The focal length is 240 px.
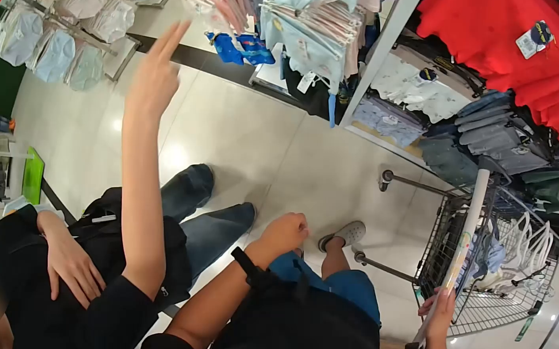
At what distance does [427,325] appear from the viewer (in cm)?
35.7

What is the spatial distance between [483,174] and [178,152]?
1587 mm

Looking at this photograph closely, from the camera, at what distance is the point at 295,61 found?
2.339ft

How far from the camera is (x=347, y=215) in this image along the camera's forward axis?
1.283 m

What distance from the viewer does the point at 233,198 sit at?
4.626 ft

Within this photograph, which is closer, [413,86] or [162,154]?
[413,86]

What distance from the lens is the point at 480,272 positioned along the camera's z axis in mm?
671

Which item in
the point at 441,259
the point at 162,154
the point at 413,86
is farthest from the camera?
the point at 162,154

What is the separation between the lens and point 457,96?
1.703 ft

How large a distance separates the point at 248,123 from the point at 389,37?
1.082 m

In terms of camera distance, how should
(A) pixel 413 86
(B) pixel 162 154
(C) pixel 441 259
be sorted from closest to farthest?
(A) pixel 413 86 < (C) pixel 441 259 < (B) pixel 162 154

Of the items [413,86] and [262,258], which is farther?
[413,86]

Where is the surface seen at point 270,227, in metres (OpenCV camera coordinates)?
(-0.019, 0.105, 0.482)

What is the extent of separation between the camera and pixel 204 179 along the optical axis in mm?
1261

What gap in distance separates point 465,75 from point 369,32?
0.398 m

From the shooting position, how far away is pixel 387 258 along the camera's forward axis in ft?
3.955

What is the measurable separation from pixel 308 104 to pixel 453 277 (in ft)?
3.064

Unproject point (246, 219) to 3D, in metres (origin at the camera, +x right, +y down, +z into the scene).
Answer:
(-0.164, 0.219, 1.177)

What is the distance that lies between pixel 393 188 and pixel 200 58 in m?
1.464

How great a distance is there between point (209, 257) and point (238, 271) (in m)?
0.412

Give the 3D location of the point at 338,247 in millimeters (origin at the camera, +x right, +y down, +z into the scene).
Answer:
(293, 375, 1177)

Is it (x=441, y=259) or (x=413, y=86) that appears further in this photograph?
(x=441, y=259)

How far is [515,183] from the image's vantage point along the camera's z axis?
29.57 inches
